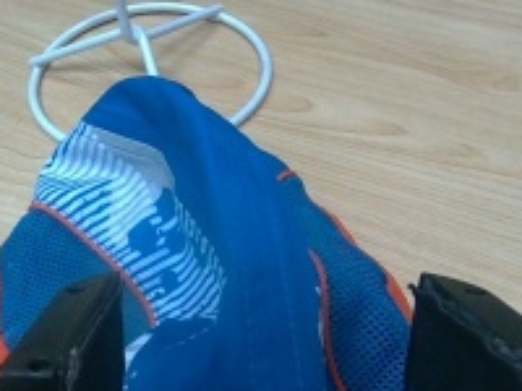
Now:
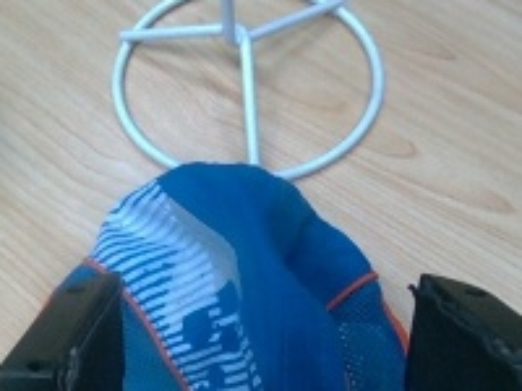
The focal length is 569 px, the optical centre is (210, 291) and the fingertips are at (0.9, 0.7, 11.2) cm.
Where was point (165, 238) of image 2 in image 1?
[100, 172]
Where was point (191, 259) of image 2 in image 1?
[127, 182]
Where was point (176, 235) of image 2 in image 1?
[109, 166]
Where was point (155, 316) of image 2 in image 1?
[101, 239]
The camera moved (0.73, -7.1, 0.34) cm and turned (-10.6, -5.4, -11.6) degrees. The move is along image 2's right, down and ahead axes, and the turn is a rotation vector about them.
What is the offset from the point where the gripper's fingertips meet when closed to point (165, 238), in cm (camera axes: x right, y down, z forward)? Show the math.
In image 1: (100, 172)
Lens distortion: small
With the camera's turn undone = (100, 172) rotated by (10.6, 5.4, 11.6) degrees = (188, 43)
Shift in y = 43 − 238 = -195 px
Pixels from centre = 43 − 291 = -248 px
Depth = (focal length × move down − pixels from centre × move ahead) ÷ shift = (569 × (-7.1) − (-248) × 0.34) ÷ (-195) = (-4039.9 − (-84.32)) ÷ (-195) = -3955.58 ÷ (-195) = 20.3 cm
Right of the camera = (x − centre x) × depth ÷ focal length = (165 − 210) × 20.3 ÷ 569 = -1.6 cm
Down from the camera = (y − centre y) × depth ÷ focal length = (238 − 291) × 20.3 ÷ 569 = -1.9 cm
From the fingertips = (right, down, depth) − fingertips = (-1.6, -1.9, 20.3) − (0.9, 0.7, 11.2) = (-2.5, -2.6, 9.1) cm
Between the fingers? no
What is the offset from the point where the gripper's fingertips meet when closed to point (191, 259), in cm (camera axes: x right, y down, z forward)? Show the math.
In image 1: (127, 182)
Lens distortion: small
With the camera's turn undone = (127, 182) rotated by (10.6, 5.4, 11.6) degrees = (213, 59)
Shift in y = 59 − 259 = -200 px
Pixels from centre = 59 − 291 = -232 px
Depth = (focal length × move down − pixels from centre × move ahead) ÷ shift = (569 × (-7.1) − (-232) × 0.34) ÷ (-200) = (-4039.9 − (-78.88)) ÷ (-200) = -3961.02 ÷ (-200) = 19.8 cm
Right of the camera = (x − centre x) × depth ÷ focal length = (191 − 210) × 19.8 ÷ 569 = -0.7 cm
Down from the camera = (y − centre y) × depth ÷ focal length = (259 − 291) × 19.8 ÷ 569 = -1.1 cm
From the fingertips = (right, down, depth) − fingertips = (-0.7, -1.1, 19.8) − (0.9, 0.7, 11.2) = (-1.6, -1.8, 8.6) cm
Between the fingers? no
